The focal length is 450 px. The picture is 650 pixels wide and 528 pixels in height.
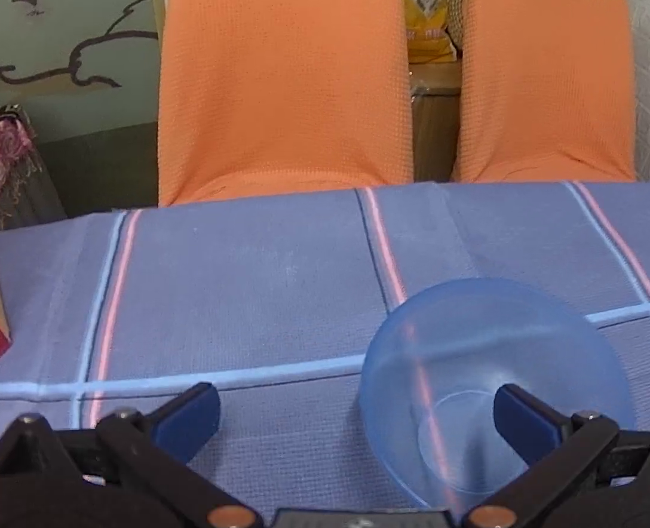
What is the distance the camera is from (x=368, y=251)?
23.4 centimetres

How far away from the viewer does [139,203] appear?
4.432 feet

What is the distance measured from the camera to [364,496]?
0.149 meters

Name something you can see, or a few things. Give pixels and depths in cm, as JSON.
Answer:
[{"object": "translucent blue bowl", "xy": [494, 361], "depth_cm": 17.5}, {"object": "checked blue tablecloth", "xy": [244, 301], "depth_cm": 21.2}]

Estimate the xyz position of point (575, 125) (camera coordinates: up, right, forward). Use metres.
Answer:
(0.255, 0.444, 0.680)

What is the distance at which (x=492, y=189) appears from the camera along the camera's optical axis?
0.272 metres

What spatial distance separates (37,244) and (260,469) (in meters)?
0.205

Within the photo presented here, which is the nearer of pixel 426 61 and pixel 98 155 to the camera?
pixel 426 61

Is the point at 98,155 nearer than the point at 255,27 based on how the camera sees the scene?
No

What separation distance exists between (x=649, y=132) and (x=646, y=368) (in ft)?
2.875

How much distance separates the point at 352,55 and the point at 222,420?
54.1 cm

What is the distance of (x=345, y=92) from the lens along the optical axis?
0.598 m

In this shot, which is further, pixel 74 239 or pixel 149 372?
pixel 74 239

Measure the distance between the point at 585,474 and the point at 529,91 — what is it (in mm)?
722

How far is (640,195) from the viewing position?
10.88 inches

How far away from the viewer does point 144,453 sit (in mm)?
77

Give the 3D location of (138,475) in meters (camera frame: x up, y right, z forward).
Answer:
(-0.038, -0.035, 0.069)

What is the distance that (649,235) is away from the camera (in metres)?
0.245
